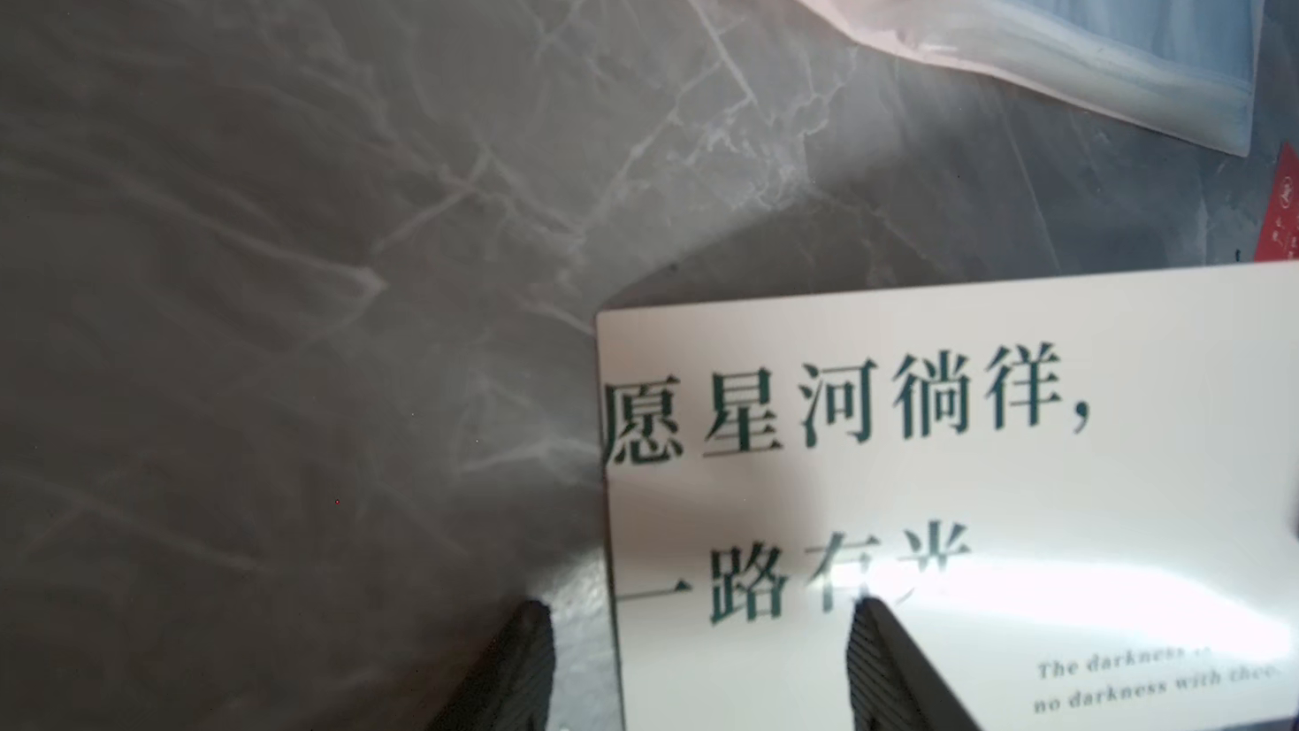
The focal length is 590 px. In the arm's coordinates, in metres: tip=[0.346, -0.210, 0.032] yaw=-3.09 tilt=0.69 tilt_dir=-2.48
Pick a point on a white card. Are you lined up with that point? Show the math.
White card: pixel (1073, 538)
Going straight down, the gripper lands at: (670, 596)
Gap right in the image ≈ 0.069 m
Gap up in the image ≈ 0.005 m
Image right, in the arm's axes = (cos(yaw), sin(yaw)) = (cos(-3.09), sin(-3.09)) = (-0.999, -0.052)
Image up, in the arm's axes = (-sin(yaw), cos(yaw)) = (0.052, -0.999)
Move = gap right × image right + gap up × image up = 0.069 × (-0.999, -0.052) + 0.005 × (0.052, -0.999) = (-0.069, -0.009) m
Target = tip + move = (0.346, -0.210) + (-0.069, -0.009) = (0.277, -0.219) m
Length of the move = √((-0.069)² + (-0.009)²) = 0.070 m
Lined up (within 0.02 m)? 0.070 ≥ 0.02, so no
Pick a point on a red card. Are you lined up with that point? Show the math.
Red card: pixel (1292, 213)
Going straight down, the gripper lands at: (670, 596)
Gap right in the image ≈ 0.359 m
Gap up in the image ≈ 0.069 m
Image right, in the arm's axes = (cos(yaw), sin(yaw)) = (cos(-3.09), sin(-3.09)) = (-0.999, -0.052)
Image up, in the arm's axes = (-sin(yaw), cos(yaw)) = (0.052, -0.999)
Move = gap right × image right + gap up × image up = 0.359 × (-0.999, -0.052) + 0.069 × (0.052, -0.999) = (-0.355, -0.088) m
Target = tip + move = (0.346, -0.210) + (-0.355, -0.088) = (-0.009, -0.298) m
Length of the move = √((-0.355)² + (-0.088)²) = 0.366 m
Lined up (within 0.02 m)? 0.366 ≥ 0.02, so no
